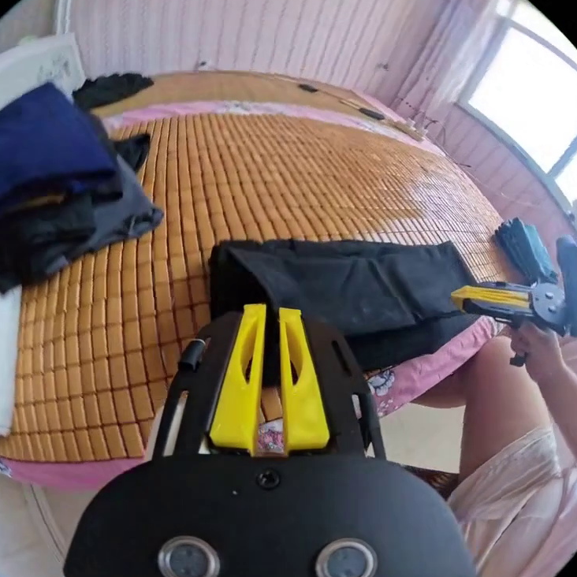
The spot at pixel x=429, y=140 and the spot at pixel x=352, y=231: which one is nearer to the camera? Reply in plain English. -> the spot at pixel x=352, y=231
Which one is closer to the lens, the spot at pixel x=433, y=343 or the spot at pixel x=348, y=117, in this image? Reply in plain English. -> The spot at pixel x=433, y=343, it seems.
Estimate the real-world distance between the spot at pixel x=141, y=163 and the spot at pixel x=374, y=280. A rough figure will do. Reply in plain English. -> Close to 50 cm.
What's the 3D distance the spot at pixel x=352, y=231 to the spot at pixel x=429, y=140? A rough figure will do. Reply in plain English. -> My estimate is 151 cm.
